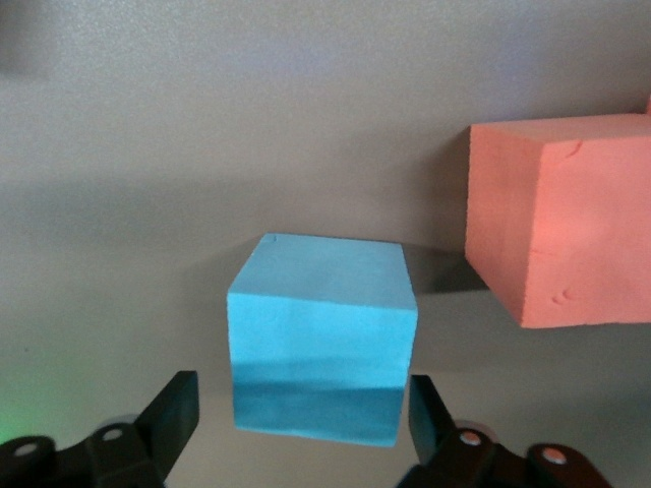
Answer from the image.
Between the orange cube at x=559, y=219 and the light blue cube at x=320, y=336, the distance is 7.9 centimeters.
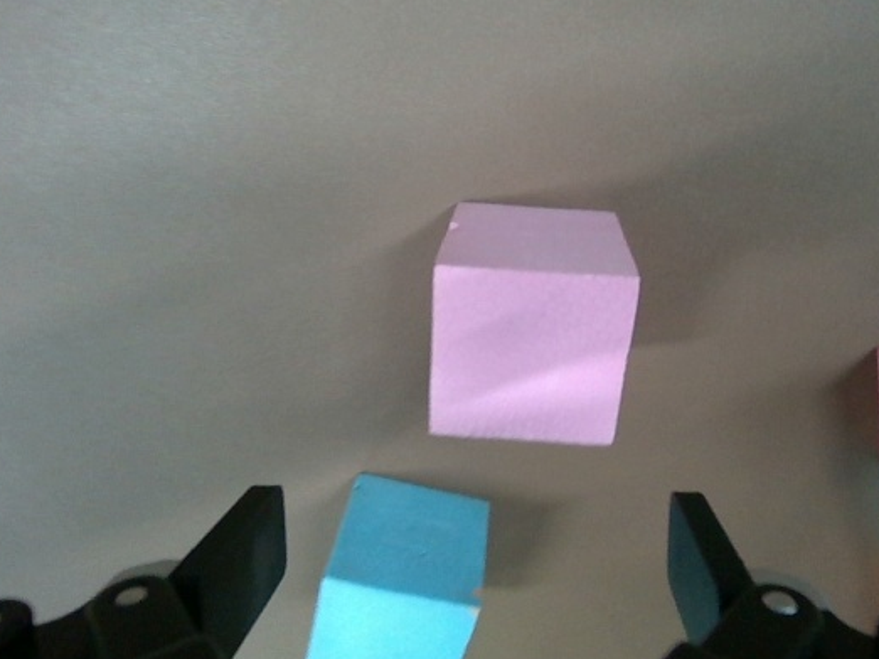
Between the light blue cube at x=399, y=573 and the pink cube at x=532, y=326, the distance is 12.8 centimeters.
